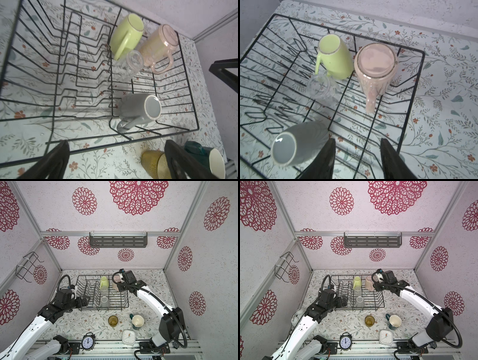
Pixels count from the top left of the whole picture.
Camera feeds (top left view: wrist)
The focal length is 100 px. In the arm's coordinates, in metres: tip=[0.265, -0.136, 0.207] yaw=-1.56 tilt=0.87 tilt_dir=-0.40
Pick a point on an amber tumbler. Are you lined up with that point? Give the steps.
Amber tumbler: at (152, 164)
Spot straight below the gripper: (87, 130)
Gap right in the image ≈ 0.163 m
Gap up in the image ≈ -0.079 m
Image right, in the arm's axes = (cos(yaw), sin(yaw)) = (cos(-1.56), sin(-1.56)) = (0.011, -1.000)
Image up, in the arm's axes = (-sin(yaw), cos(yaw)) = (1.000, 0.011)
Move = gap right × image right + gap up × image up = 0.163 × (0.011, -1.000) + (-0.079) × (1.000, 0.011) = (-0.077, -0.164) m
New position = tip + move = (0.265, -0.136) + (-0.077, -0.164) = (0.188, -0.300) m
Distance to move = √((-0.077)² + (-0.164)²) = 0.181 m
Lined up (within 0.02 m)? 0.181 ≥ 0.02, so no
